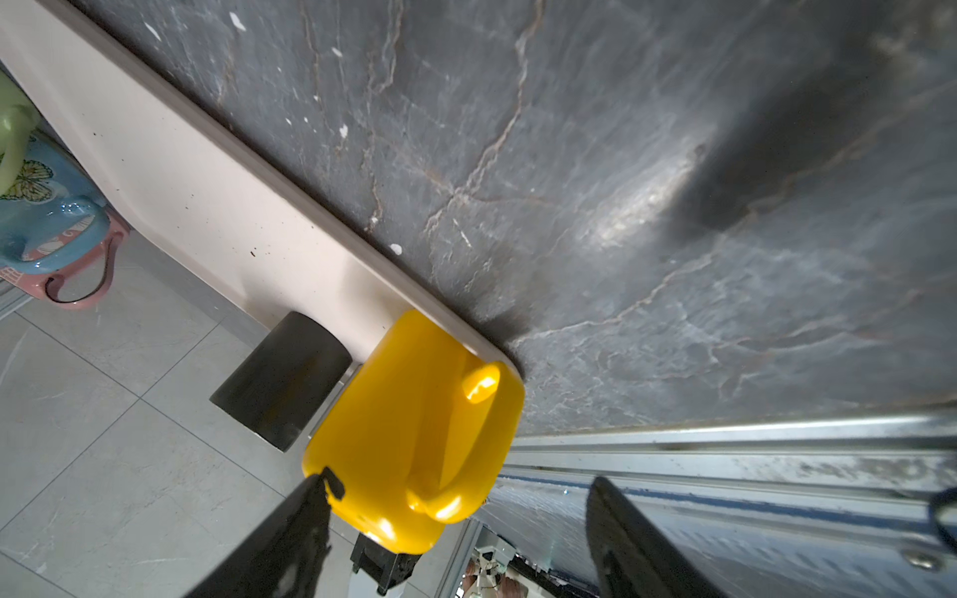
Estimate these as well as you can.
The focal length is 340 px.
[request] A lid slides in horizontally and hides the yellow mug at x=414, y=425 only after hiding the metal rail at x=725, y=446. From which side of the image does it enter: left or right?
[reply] right
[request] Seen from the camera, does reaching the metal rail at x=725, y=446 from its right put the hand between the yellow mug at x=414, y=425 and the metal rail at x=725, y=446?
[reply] no
